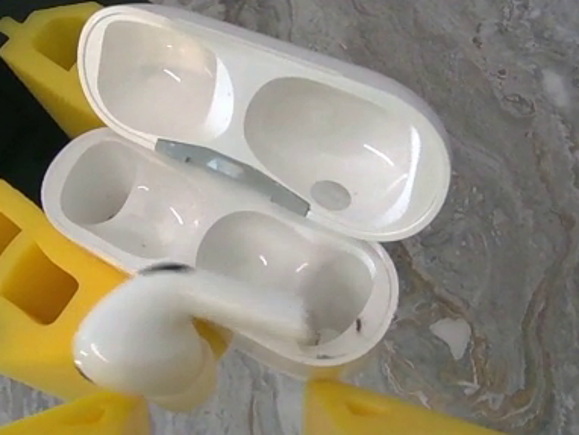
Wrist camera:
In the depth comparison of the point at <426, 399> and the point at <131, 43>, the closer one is the point at <131, 43>.
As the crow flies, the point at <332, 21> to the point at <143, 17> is 40.4 cm.
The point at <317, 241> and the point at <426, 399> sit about 24.3 cm from each other.
